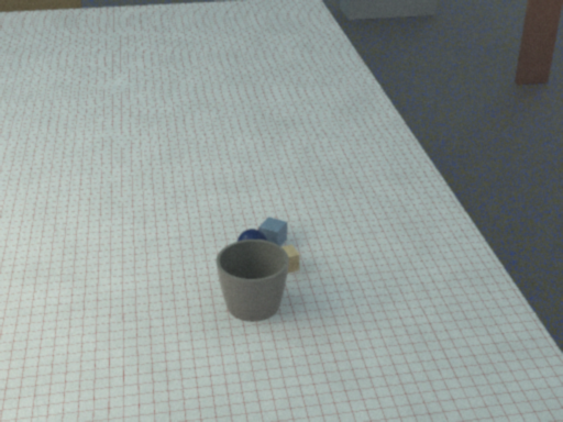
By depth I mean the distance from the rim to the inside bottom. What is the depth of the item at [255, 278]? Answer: 6.2cm
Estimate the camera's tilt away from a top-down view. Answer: 58°
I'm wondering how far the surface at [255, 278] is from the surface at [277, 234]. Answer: 9.0cm
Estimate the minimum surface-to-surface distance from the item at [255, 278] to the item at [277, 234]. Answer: 8.2cm
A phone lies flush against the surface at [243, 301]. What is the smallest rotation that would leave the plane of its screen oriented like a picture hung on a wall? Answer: 10°
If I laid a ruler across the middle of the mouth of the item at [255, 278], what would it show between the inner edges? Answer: 7.7cm
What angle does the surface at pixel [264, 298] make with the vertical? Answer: 9°
